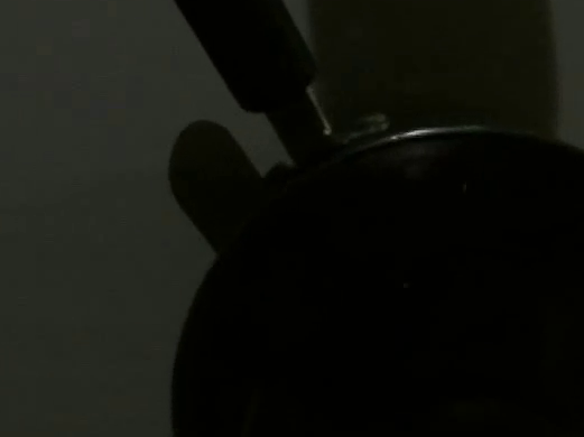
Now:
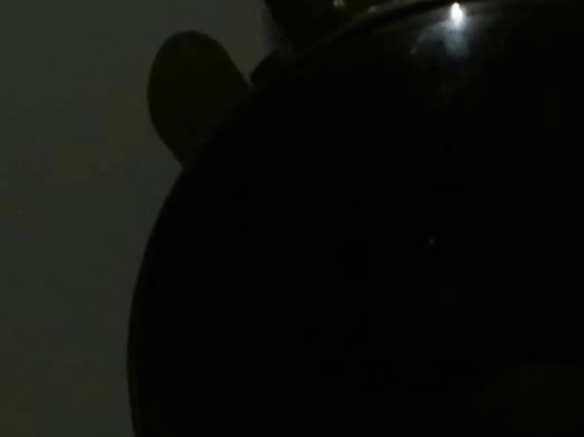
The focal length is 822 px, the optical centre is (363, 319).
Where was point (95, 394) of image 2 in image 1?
[119, 417]
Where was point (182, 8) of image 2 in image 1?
[197, 104]
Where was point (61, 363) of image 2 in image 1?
[89, 391]
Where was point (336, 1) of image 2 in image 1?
[326, 131]
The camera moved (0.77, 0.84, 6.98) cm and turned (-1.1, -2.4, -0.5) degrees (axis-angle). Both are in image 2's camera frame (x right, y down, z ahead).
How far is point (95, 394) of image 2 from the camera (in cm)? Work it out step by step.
Same point in image 1: (119, 417)
Lens distortion: small
Corrected for the turn = (119, 417) rotated by (1.1, 2.4, 0.5) degrees = (156, 398)
Shift in x = 156 - 95 = 61 px
Pixels from centre = 156 - 363 = -207 px
Depth = (focal length · move right - pixels from centre · move ahead) / shift = (822 · 0.77 - (-207) · 6.98) / 61 = (632.94 - (-1444.86)) / 61 = 2077.8 / 61 = 34.1 cm
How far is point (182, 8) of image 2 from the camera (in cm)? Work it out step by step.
Same point in image 1: (197, 104)
Lens distortion: small
Corrected for the turn = (197, 104) rotated by (1.1, 2.4, 0.5) degrees = (234, 87)
Shift in y = 87 - 8 = 79 px
Pixels from centre = 87 - 319 = -232 px
Depth = (focal length · move down - pixels from centre · move ahead) / shift = (822 · 0.84 - (-232) · 6.98) / 79 = (690.48 - (-1619.36)) / 79 = 2309.84 / 79 = 29.2 cm
